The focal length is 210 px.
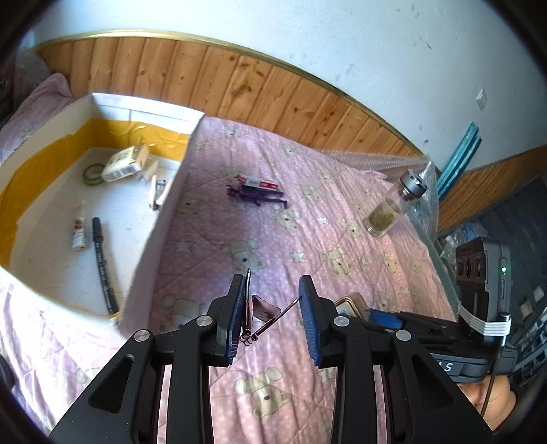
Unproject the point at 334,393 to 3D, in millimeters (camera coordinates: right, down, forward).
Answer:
(84, 221, 203)

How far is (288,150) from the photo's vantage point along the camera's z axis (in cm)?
58.7

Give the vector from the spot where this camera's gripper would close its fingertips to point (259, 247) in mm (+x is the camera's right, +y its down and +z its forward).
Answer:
(-17, -2, 186)

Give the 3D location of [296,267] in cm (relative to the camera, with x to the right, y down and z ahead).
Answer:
(4.1, 6.4, 32.3)

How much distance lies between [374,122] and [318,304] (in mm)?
742

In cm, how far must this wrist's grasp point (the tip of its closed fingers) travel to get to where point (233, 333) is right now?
5.7

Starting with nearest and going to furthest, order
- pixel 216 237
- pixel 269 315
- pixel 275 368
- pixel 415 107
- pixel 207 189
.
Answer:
pixel 269 315 → pixel 275 368 → pixel 216 237 → pixel 207 189 → pixel 415 107

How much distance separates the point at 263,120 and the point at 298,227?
38.7cm

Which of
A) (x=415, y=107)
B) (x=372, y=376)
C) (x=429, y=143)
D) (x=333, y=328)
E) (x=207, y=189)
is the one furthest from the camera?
(x=429, y=143)

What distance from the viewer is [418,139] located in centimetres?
67.2

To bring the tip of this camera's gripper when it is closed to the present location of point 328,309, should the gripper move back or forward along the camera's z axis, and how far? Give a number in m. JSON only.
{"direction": "back", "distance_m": 0.042}

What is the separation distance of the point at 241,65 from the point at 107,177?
1.440ft

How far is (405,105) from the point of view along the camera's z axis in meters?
0.559

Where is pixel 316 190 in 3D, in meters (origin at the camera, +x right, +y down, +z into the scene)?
(0.113, -0.087, 0.507)

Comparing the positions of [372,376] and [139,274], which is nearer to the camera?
[372,376]

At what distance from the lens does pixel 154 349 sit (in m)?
0.062

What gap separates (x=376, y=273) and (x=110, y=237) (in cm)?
47.4

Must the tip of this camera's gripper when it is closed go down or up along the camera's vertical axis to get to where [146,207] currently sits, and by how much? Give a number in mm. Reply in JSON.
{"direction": "up", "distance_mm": 62}

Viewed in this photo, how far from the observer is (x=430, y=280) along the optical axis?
48.5 centimetres

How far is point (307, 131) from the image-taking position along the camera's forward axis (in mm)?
629

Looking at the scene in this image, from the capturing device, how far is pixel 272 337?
0.232 meters

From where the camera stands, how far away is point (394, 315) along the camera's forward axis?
0.572 ft

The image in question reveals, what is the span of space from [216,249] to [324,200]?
12.06 inches

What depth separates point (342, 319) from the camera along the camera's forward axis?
7.9 centimetres

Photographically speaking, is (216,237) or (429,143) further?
(429,143)

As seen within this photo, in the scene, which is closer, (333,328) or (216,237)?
(333,328)

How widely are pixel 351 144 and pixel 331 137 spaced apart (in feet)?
0.293
